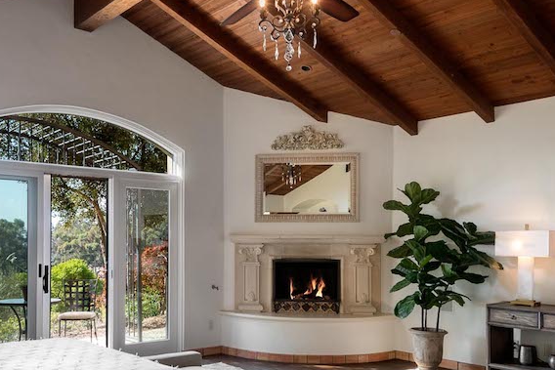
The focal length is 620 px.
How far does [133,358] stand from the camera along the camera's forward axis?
3.04 m

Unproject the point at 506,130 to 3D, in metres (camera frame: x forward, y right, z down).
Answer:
(6.19, 2.13, -0.49)

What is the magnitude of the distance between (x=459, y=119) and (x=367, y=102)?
920 millimetres

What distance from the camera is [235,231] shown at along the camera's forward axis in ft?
22.9

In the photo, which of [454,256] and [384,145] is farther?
[384,145]

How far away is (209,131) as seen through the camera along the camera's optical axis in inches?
278

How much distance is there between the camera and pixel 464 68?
5.84 m

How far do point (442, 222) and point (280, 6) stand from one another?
3.47 meters

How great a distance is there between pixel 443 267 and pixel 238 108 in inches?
112

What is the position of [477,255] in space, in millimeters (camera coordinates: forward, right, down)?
(5986, 1841, 673)

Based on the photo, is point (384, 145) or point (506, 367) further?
point (384, 145)

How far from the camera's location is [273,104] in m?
7.12

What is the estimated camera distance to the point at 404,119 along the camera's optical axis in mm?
6773

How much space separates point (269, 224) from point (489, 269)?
2305 mm

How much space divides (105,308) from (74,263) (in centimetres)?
60

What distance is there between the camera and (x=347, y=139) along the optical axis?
7.01 m

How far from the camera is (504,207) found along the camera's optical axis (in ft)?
20.1

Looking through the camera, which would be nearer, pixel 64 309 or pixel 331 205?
pixel 64 309

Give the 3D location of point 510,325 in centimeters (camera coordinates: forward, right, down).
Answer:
(549, 198, 122)

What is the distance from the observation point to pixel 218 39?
238 inches

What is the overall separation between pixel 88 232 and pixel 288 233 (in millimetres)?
2178
